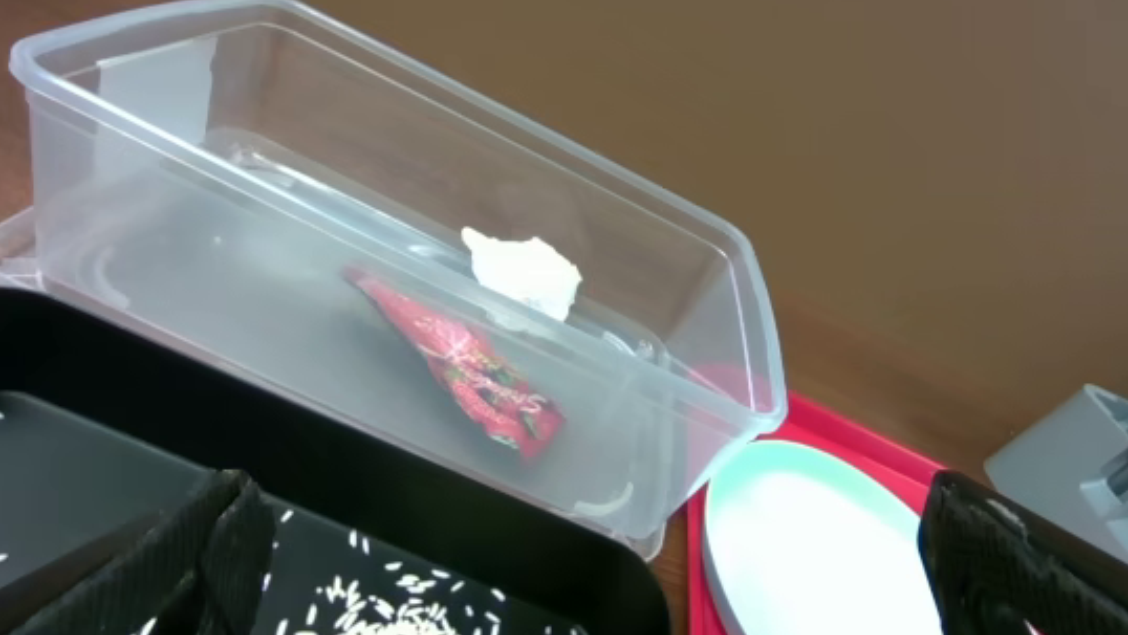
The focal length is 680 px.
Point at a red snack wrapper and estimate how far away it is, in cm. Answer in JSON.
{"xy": [518, 418], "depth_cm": 27.9}
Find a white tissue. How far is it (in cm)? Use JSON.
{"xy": [523, 271], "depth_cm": 37.7}
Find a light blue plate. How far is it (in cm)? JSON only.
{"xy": [816, 577], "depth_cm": 34.8}
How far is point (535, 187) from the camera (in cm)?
41.2
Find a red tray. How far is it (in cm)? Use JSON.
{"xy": [816, 428], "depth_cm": 46.6}
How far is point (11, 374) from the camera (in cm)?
23.7
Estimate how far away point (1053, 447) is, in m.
0.51
